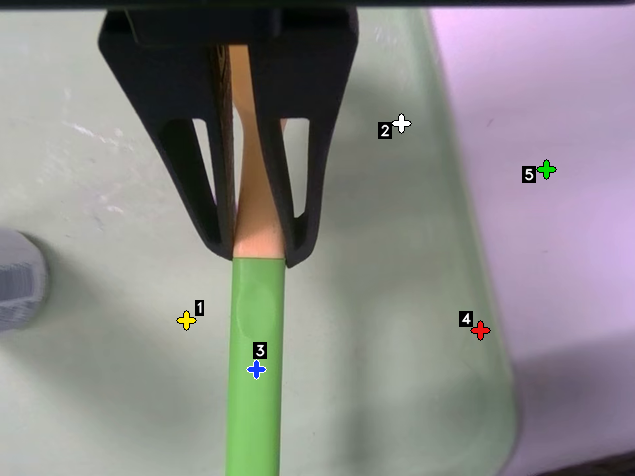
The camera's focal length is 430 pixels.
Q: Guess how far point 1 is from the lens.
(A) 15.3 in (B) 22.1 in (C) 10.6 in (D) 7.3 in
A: D
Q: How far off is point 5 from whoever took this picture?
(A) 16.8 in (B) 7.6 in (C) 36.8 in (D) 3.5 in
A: B
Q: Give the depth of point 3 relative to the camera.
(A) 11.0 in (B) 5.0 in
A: B
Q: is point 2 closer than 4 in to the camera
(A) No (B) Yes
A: A
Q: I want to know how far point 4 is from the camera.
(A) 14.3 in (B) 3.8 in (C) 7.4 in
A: C
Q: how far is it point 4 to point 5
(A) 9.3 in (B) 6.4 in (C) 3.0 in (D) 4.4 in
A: C
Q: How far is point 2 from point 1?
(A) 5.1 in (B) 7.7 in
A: A
